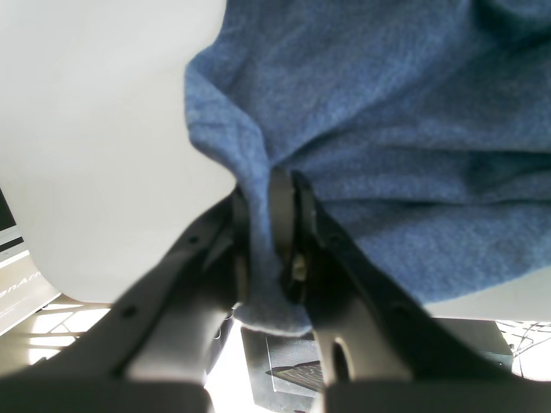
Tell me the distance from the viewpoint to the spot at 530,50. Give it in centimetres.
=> The camera is 12.1 centimetres from the spot at 530,50.
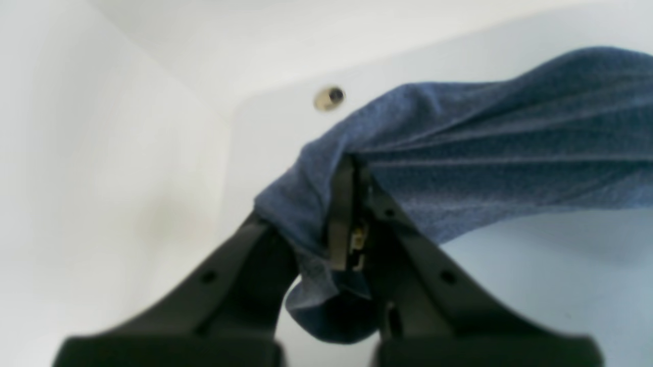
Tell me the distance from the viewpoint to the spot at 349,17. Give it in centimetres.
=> The camera is 55.0 centimetres from the spot at 349,17.
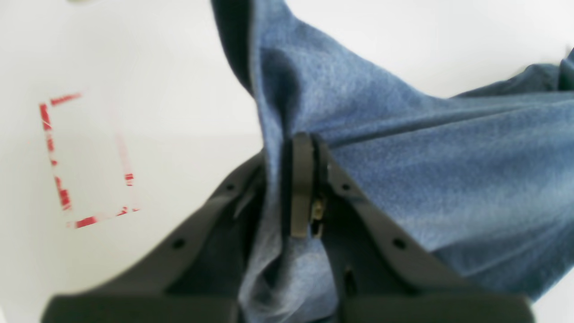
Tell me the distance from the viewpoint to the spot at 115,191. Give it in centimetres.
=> The camera is 27.8 centimetres from the spot at 115,191.
